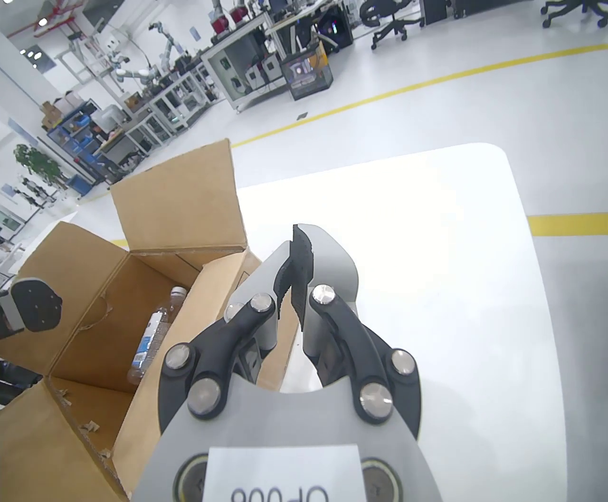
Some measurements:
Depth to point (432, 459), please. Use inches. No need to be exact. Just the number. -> 8
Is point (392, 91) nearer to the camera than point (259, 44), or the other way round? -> point (392, 91)
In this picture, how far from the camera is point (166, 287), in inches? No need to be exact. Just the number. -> 18
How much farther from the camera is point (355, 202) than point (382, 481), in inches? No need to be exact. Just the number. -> 16
